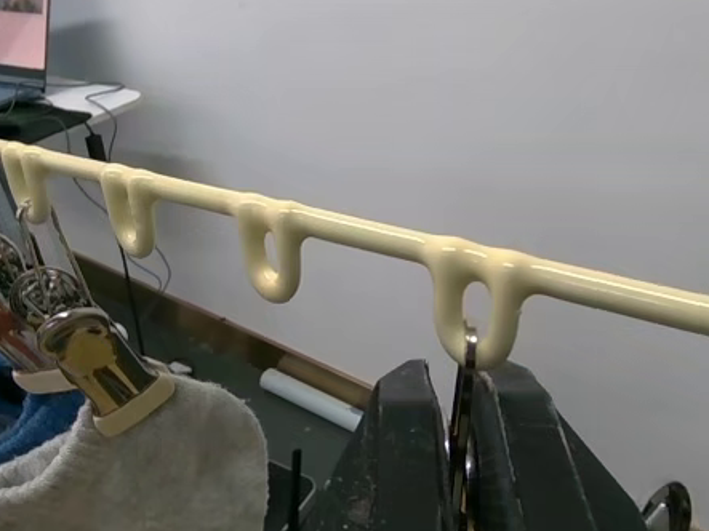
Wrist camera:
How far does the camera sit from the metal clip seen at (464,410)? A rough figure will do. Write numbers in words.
Eighty-six millimetres.

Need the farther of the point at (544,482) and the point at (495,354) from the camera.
The point at (495,354).

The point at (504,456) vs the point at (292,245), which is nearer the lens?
The point at (504,456).

